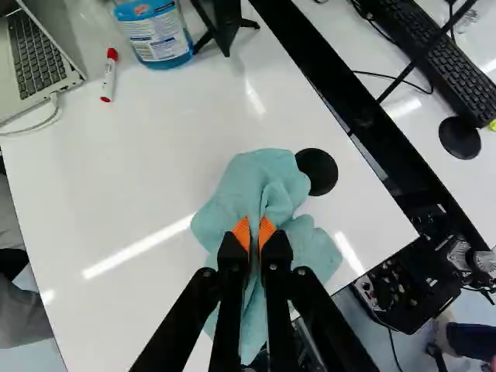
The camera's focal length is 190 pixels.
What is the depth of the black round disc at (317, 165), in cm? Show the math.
Physical span ≈ 8.8 cm
Edges: (310, 148), (328, 192)
Apparent span = √((328 − 310)² + (192 − 148)²) = 48 px
Depth = focal length × physical span / apparent span = 190 × 8.8 / 48 = 34.8 cm
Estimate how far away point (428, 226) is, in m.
0.873
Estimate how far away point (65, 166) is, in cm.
32.7
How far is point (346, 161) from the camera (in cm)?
34.1
